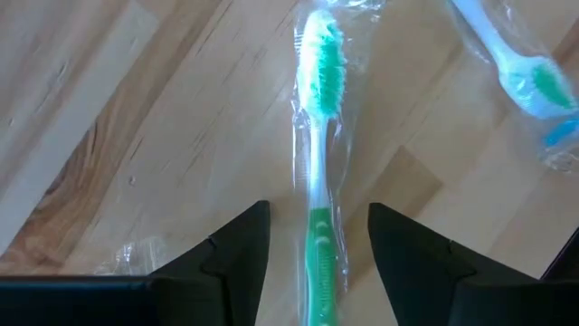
<question>Looking at this wrist-camera photo, should the end effector go up or down to be pointed right at the green-bristled toothbrush at (322, 62)?</question>
<answer>up</answer>
<question>Estimate the distance from the camera to the green-bristled toothbrush at (322, 62). Report lengths in cm. Digits only.</question>
<answer>9</answer>
